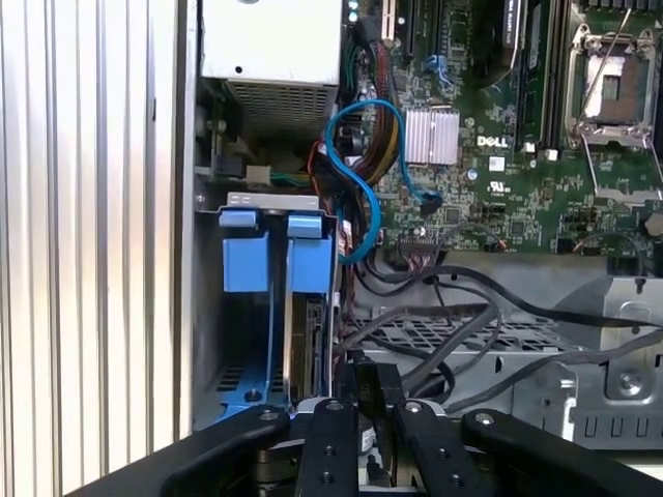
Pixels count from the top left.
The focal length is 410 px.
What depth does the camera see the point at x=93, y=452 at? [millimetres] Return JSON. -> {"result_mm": 361}
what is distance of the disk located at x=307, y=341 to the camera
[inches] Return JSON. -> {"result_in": 8.3}
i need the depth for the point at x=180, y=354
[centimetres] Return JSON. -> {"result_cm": 19.0}
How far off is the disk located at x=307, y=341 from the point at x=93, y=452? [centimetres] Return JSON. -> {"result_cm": 28.4}
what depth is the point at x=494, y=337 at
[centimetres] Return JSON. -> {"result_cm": 28.0}
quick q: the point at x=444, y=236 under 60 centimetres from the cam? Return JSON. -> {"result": true}
